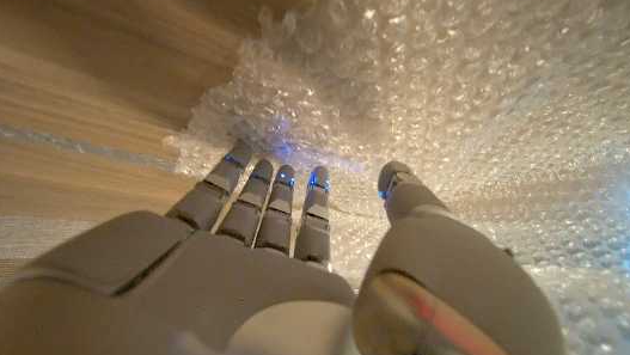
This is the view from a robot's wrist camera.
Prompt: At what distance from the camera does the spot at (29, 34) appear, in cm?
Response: 10.3

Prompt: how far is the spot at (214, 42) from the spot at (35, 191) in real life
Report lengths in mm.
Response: 288

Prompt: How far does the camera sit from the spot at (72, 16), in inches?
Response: 3.8

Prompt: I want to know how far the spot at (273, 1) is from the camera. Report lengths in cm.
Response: 9.6

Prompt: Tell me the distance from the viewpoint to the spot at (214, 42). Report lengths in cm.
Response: 11.0

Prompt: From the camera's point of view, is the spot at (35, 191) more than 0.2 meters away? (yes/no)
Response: Yes.

